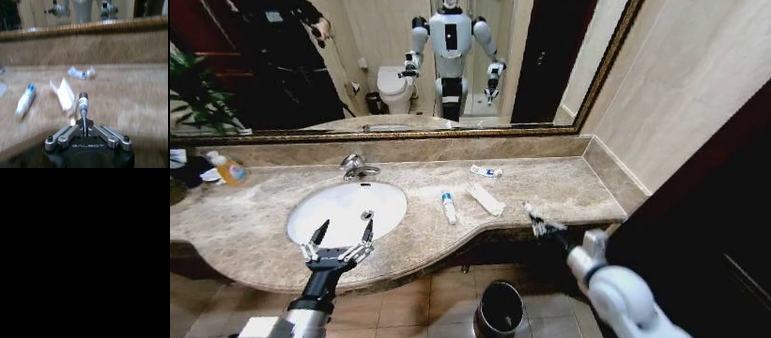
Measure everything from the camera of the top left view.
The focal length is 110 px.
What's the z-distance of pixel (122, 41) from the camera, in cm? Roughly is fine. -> 59 centimeters
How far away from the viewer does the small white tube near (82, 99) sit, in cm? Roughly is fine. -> 24 centimeters
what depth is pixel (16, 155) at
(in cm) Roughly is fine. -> 34 centimeters
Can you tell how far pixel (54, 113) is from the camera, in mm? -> 402 millimeters
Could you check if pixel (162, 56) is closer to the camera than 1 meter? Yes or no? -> yes
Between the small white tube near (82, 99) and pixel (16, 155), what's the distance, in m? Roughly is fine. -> 0.27 meters
